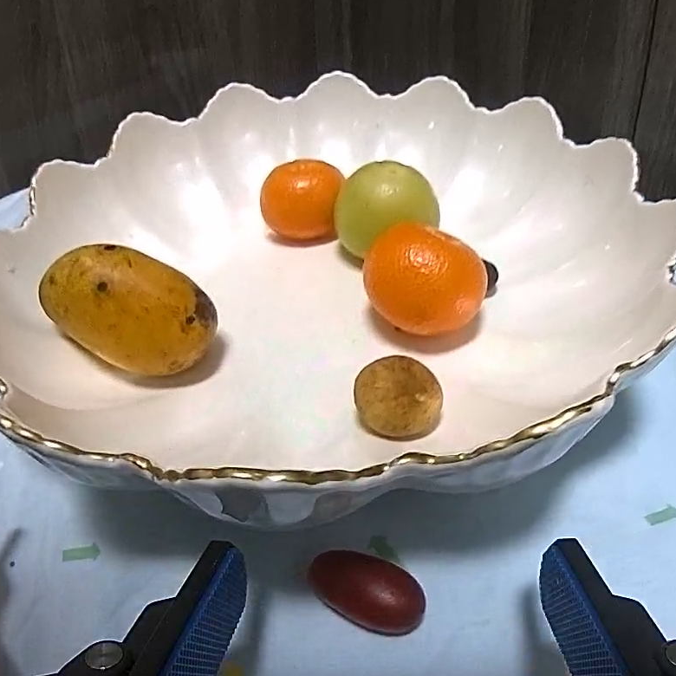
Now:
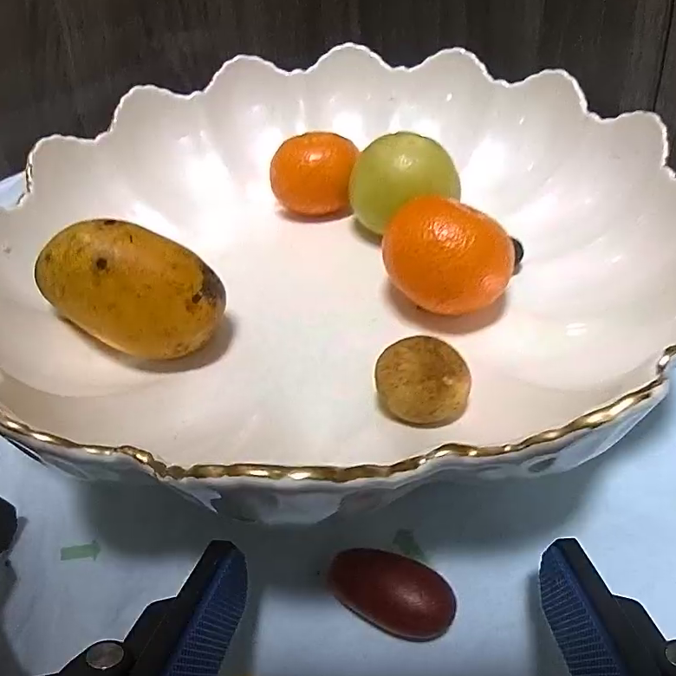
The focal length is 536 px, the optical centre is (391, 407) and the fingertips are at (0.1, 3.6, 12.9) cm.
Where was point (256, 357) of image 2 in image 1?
[245, 374]
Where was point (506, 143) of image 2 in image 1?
[485, 169]
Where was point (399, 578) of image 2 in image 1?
[372, 577]
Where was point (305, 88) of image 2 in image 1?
[295, 116]
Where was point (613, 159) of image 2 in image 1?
[585, 184]
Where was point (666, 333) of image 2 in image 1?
[623, 351]
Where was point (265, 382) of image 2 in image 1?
[253, 398]
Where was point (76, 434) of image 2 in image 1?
[82, 443]
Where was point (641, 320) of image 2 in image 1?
[603, 338]
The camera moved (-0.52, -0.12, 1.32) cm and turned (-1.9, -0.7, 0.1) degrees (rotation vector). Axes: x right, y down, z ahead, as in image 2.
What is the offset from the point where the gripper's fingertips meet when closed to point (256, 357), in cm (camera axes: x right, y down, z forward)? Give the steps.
In image 1: (245, 374)
Lens distortion: small
Without the rotation = (245, 374) rotated by (1.9, 0.7, -0.1) degrees = (252, 357)
Parallax in x = 252 - 256 = -4 px, too small to triangulate
Depth by eye: about 18.3 cm
Right of the camera = (x - centre x) * depth / focal length = (256 - 391) * 18.3 / 536 = -4.6 cm
Down from the camera = (y - centre y) * depth / focal length = (357 - 407) * 18.3 / 536 = -1.7 cm
Offset = (right, down, depth) - fingertips = (-4.6, -1.7, 18.3) - (0.1, 3.6, 12.9) = (-4.7, -5.3, 5.4) cm
Between the fingers? no
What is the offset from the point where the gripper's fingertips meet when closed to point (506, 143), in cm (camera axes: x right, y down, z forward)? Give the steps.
In image 1: (485, 169)
Lens distortion: too large to triangulate
Depth by eye: about 24.3 cm
Right of the camera: about 5.8 cm
Down from the camera: about -13.4 cm
Offset = (right, down, depth) - fingertips = (5.8, -13.4, 24.3) - (0.1, 3.6, 12.9) = (5.7, -17.0, 11.4) cm
Between the fingers? no
